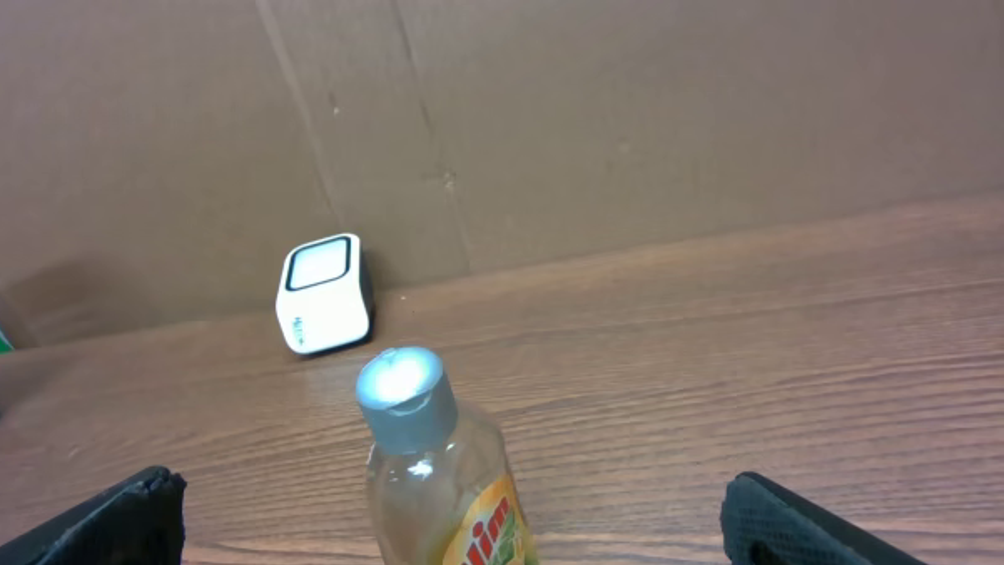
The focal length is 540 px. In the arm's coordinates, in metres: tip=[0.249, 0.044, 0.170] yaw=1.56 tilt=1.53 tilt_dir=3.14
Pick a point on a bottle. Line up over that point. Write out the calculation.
Bottle: pixel (445, 509)
Where the gripper would land: below the picture
Offset right in the picture ≈ -0.026 m
Offset up in the picture ≈ 0.064 m
Picture right, in the arm's axes = (cos(yaw), sin(yaw)) = (cos(1.56), sin(1.56)) = (0.011, 1.000)
Picture up, in the arm's axes = (-sin(yaw), cos(yaw)) = (-1.000, 0.011)
Move = offset right · picture right + offset up · picture up = -0.026 · (0.011, 1.000) + 0.064 · (-1.000, 0.011) = (-0.064, -0.025) m
Goal = tip + move = (0.249, 0.044) + (-0.064, -0.025) = (0.185, 0.019) m
Distance to move = √((-0.064)² + (-0.025)²) = 0.069 m
Lined up to begin with (within 0.02 m)? 0.069 ≥ 0.02, so no
